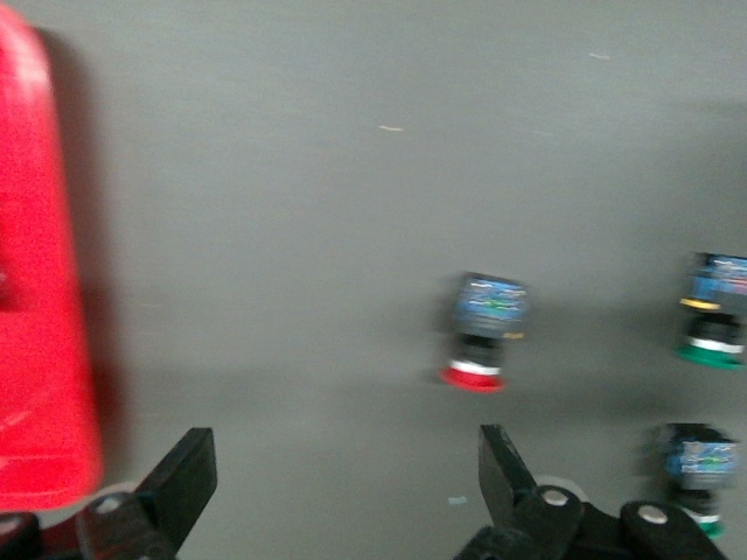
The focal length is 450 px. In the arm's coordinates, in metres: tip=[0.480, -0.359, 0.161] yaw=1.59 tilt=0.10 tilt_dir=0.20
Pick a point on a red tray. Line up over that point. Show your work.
Red tray: pixel (41, 291)
Where the gripper would land: (358, 328)
Error right in the image ~ -0.222 m
Error up in the image ~ 0.033 m
Image right, in the arm's axes = (cos(yaw), sin(yaw)) = (cos(1.59), sin(1.59)) = (-0.019, 1.000)
Image up, in the arm's axes = (-sin(yaw), cos(yaw)) = (-1.000, -0.019)
Move = error right * image right + error up * image up = -0.222 * (-0.019, 1.000) + 0.033 * (-1.000, -0.019) = (-0.029, -0.223) m
Target = tip + move = (0.480, -0.359) + (-0.029, -0.223) = (0.451, -0.582) m
Distance to move = sqrt((-0.029)**2 + (-0.223)**2) = 0.225 m
Lined up to begin with (within 0.02 m)? 0.225 >= 0.02, so no
